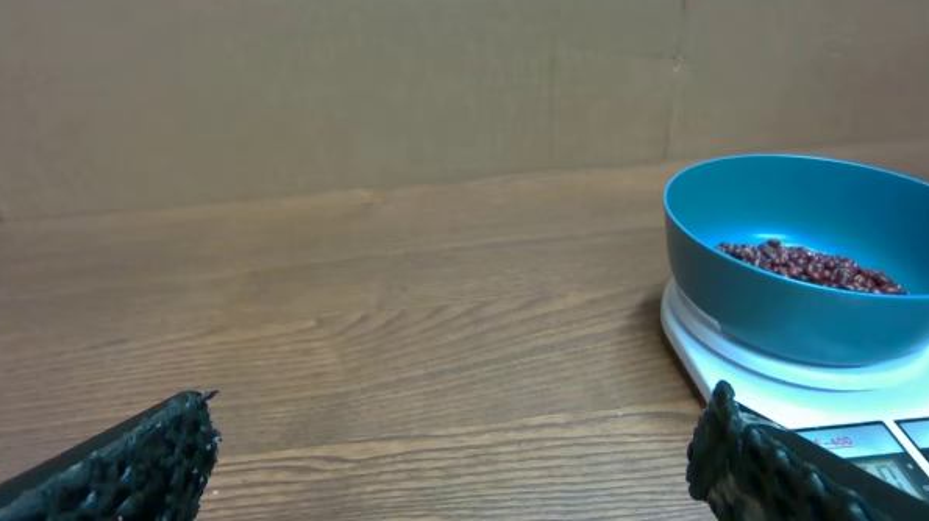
Operator: The scale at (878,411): left or right of the hand?
Robot: right
Operator: The bowl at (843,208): left or right of the hand?
Robot: right
Operator: How far must the jaws travel forward to reach the level of the bowl?
Robot: 0.249 metres
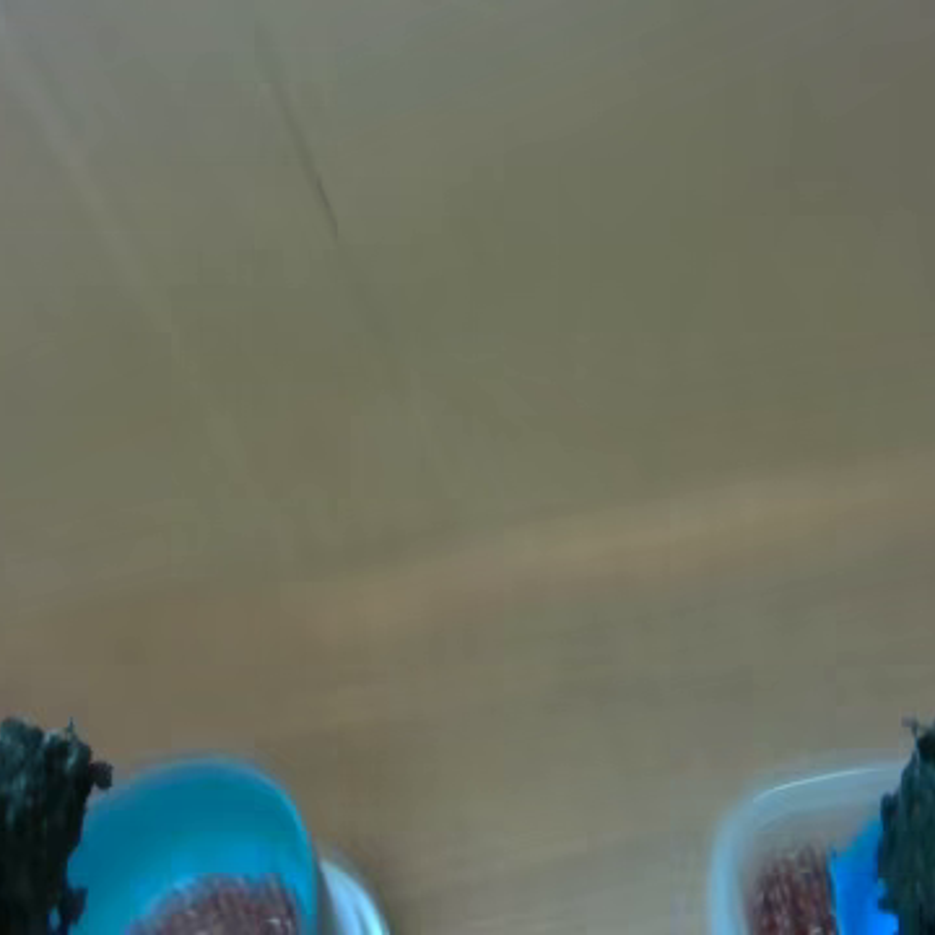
Operator: The round deep teal-blue bowl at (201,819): left or right of the hand?
Robot: left
Operator: How far must the jaws travel forward to reach the level of the round deep teal-blue bowl?
Robot: 0.224 metres
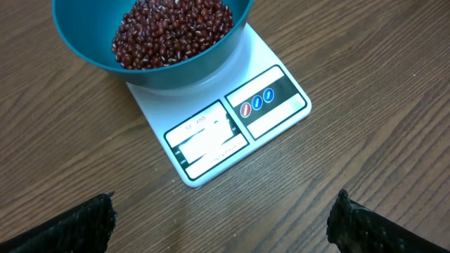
Operator: The bowl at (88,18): left or right of the hand?
Robot: left
Operator: How far must the jaws travel forward to reach the level of the white scale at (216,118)?
Robot: 0.141 metres
